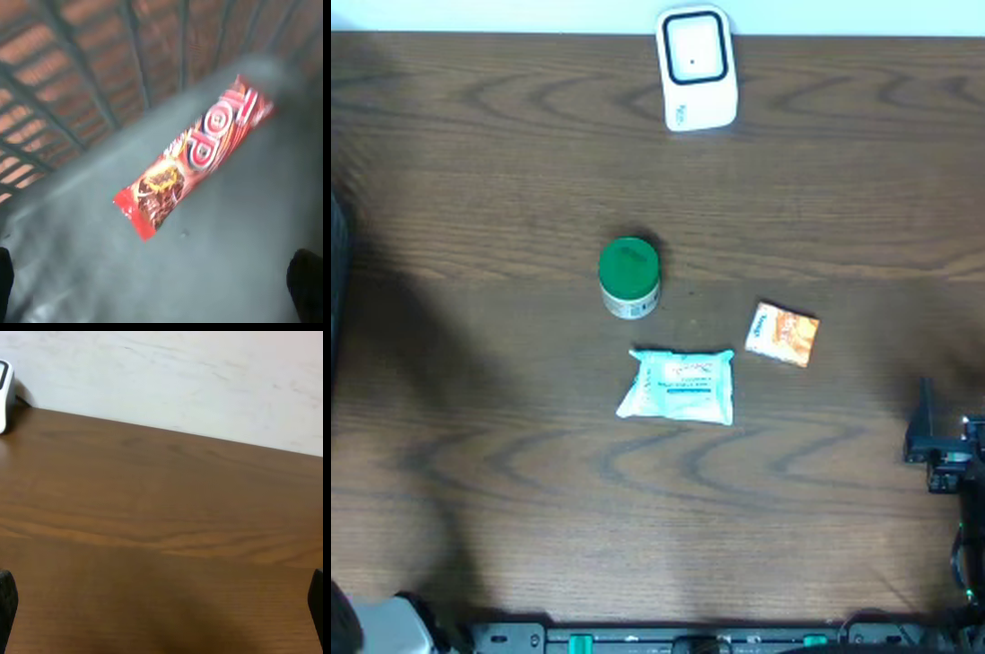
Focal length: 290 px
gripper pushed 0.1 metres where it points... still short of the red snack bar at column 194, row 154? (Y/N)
Y.
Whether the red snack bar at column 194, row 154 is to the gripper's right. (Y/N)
Y.
